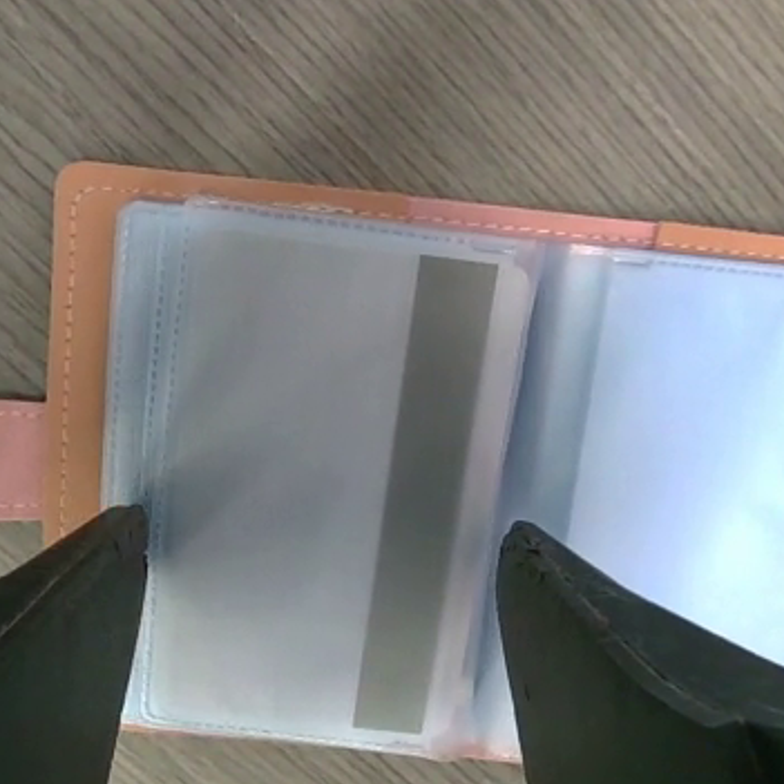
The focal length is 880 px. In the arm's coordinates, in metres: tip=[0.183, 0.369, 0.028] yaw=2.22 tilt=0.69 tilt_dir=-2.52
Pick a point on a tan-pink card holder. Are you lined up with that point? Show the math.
Tan-pink card holder: pixel (74, 345)
Going straight down, the gripper lands at: (317, 536)
Error right in the picture: about -0.042 m
Error up in the picture: about 0.032 m
Picture right, in the arm's axes = (cos(yaw), sin(yaw)) = (cos(2.22), sin(2.22)) = (-0.605, 0.797)
Picture up, in the arm's axes = (-sin(yaw), cos(yaw)) = (-0.797, -0.605)
Move = error right * picture right + error up * picture up = -0.042 * (-0.605, 0.797) + 0.032 * (-0.797, -0.605) = (0.000, -0.053) m
Target = tip + move = (0.183, 0.369) + (0.000, -0.053) = (0.183, 0.316) m
Length of the move = sqrt(0.000^2 + (-0.053)^2) = 0.053 m
Lined up (within 0.02 m)? 0.053 >= 0.02, so no
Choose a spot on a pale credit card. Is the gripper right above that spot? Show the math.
Pale credit card: pixel (289, 479)
Going straight down, the gripper lands at: (317, 536)
Error right in the picture: about -0.005 m
Error up in the picture: about 0.010 m
Picture right, in the arm's axes = (cos(yaw), sin(yaw)) = (cos(2.22), sin(2.22)) = (-0.605, 0.797)
Picture up, in the arm's axes = (-sin(yaw), cos(yaw)) = (-0.797, -0.605)
Move = error right * picture right + error up * picture up = -0.005 * (-0.605, 0.797) + 0.010 * (-0.797, -0.605) = (-0.005, -0.010) m
Target = tip + move = (0.183, 0.369) + (-0.005, -0.010) = (0.178, 0.359) m
Length of the move = sqrt((-0.005)^2 + (-0.010)^2) = 0.011 m
Lined up (within 0.02 m)? 0.011 < 0.02, so yes
